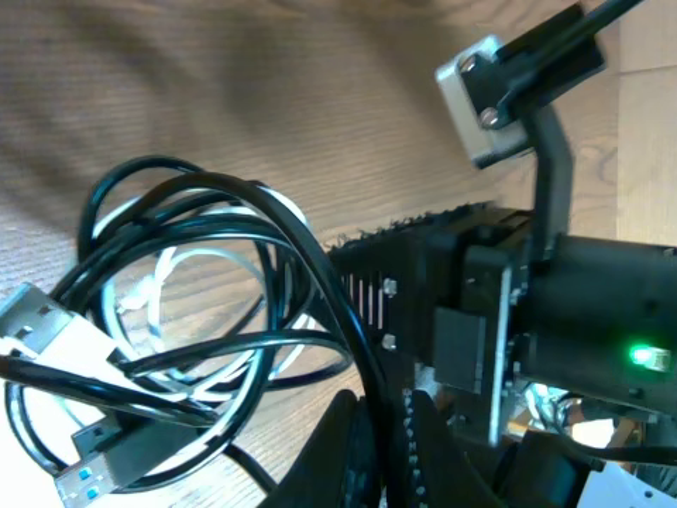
* **depth excess of the point at x=402, y=51 over the point at x=265, y=129:** 0.074 m
* **depth excess of the point at x=598, y=136 over the point at x=670, y=366:** 0.567 m
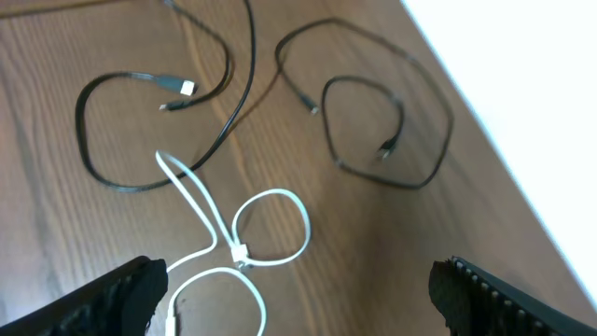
* **depth excess of the point at x=427, y=271 over the point at x=173, y=259:** 0.058 m
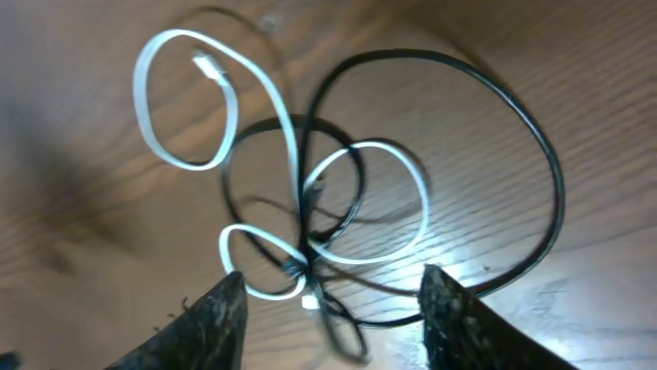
* **depth excess of the point at x=357, y=355 over the point at x=531, y=298:** 0.054 m
